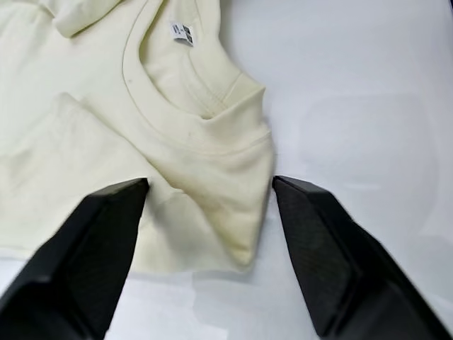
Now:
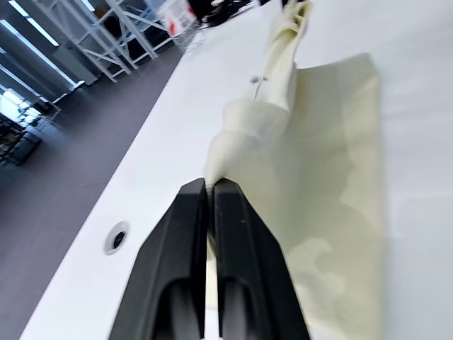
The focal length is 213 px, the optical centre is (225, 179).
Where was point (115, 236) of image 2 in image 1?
out of view
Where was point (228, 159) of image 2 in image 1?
moved
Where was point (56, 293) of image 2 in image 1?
out of view
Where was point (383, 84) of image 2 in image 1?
out of view
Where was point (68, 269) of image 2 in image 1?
out of view
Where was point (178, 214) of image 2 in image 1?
on the gripper
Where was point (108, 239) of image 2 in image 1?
out of view
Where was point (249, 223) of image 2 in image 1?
on the gripper
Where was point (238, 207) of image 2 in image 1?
on the gripper
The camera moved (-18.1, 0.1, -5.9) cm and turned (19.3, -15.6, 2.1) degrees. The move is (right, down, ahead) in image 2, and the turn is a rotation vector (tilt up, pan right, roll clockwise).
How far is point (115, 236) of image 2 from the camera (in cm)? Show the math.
In image 1: out of view, so can't triangulate
Depth by eye ≈ 39.0 cm
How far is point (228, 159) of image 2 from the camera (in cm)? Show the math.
In image 1: it moved, so can't triangulate
Depth by eye ≈ 9.3 cm
